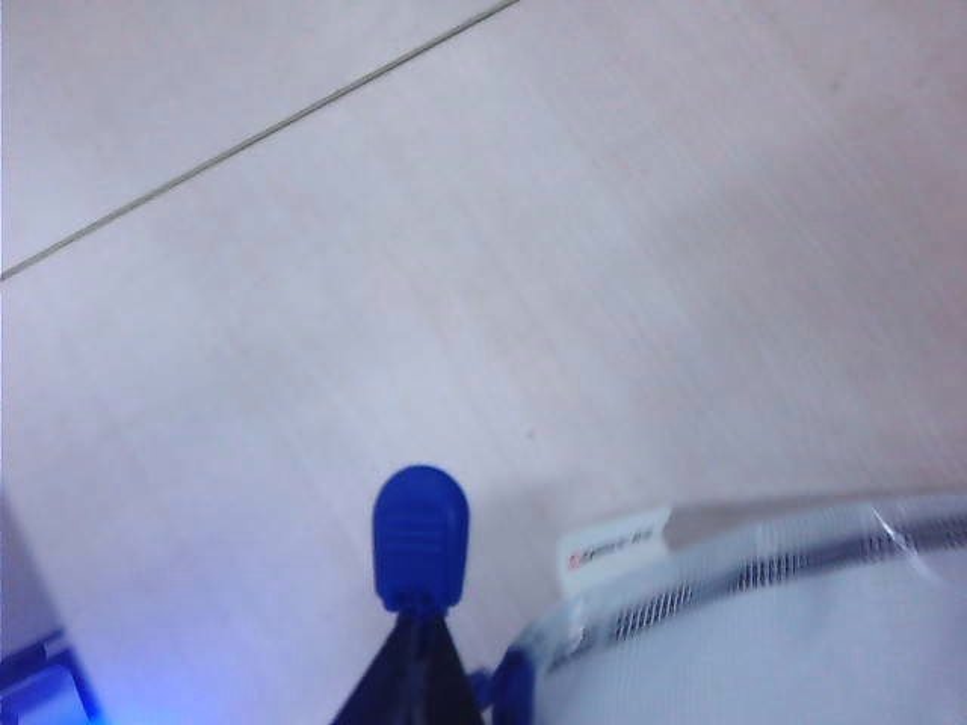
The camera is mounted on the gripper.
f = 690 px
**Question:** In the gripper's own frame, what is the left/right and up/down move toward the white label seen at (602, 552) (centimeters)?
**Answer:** 4.6 centimeters right, 10.5 centimeters down.

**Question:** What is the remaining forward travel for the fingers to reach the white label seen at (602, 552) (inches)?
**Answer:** 4.4 inches.

